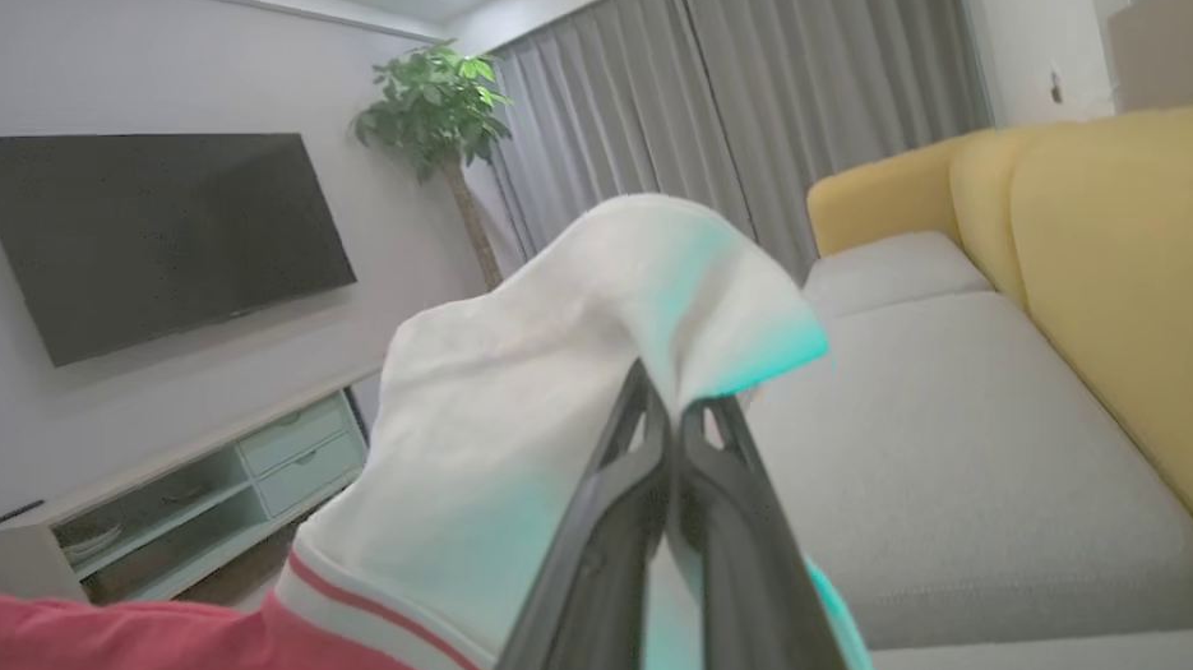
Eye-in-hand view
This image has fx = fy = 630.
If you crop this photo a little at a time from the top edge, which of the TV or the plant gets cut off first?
the plant
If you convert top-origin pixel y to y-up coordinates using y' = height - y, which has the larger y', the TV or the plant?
the plant
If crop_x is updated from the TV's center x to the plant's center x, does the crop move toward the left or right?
right
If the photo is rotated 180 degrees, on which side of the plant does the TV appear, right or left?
right
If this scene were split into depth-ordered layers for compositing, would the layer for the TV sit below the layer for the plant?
no
